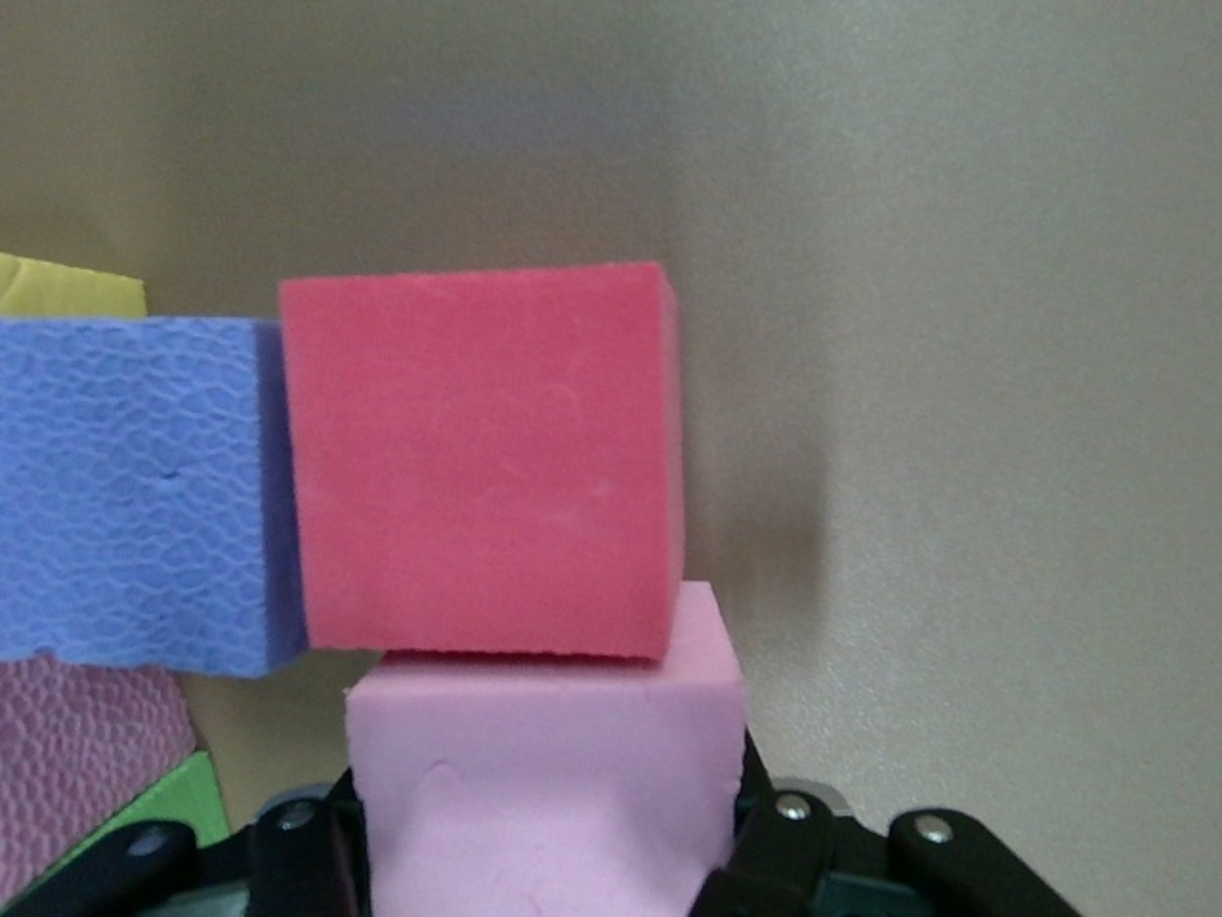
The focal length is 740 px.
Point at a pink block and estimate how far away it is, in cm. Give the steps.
Pixel: (547, 765)
Edges: (364, 803), (743, 740)
Span in pixels = √((743 − 364)² + (803 − 740)²) = 384 px
True span ≈ 6.1 cm
Depth = focal length × true span ÷ span in pixels = 740 × 6.1 ÷ 384 = 11.8 cm
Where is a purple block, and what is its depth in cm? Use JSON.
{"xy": [132, 497], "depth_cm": 11.5}
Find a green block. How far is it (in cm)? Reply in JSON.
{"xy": [178, 801], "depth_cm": 17.7}
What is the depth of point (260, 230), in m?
0.17
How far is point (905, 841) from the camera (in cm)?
10.2
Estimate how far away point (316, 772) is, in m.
0.19
